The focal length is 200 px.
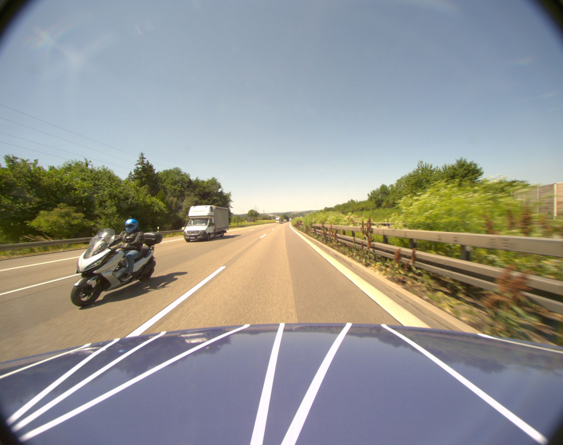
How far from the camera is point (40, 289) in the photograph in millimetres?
5463

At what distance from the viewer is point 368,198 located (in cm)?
7830

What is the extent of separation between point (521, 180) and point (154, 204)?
53739 millimetres

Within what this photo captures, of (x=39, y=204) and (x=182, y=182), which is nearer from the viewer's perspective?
(x=39, y=204)

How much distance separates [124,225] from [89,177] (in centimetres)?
659

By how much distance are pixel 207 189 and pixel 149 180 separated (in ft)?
46.1

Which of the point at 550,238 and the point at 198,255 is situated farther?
the point at 198,255

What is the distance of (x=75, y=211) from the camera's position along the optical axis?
18.9m

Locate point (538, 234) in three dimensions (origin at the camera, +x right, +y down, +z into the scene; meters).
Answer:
(3.96, 0.15, 3.06)

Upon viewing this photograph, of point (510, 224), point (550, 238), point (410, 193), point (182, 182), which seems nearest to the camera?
point (550, 238)

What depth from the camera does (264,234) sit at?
968 inches

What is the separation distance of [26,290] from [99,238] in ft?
42.0

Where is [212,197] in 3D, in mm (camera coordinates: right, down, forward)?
(-20310, -7952, 57373)

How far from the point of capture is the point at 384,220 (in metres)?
49.1

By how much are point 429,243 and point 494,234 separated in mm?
927

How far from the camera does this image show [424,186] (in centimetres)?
4340

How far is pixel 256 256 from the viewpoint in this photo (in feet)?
31.3

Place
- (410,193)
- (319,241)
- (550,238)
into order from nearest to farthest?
1. (550,238)
2. (319,241)
3. (410,193)

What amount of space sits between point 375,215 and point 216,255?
56.7m

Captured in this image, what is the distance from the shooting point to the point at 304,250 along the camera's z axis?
1078cm

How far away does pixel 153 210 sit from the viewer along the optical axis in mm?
29649

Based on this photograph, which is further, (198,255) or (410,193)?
(410,193)

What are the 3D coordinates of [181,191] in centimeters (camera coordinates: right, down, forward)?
(-2772, -908, 5432)
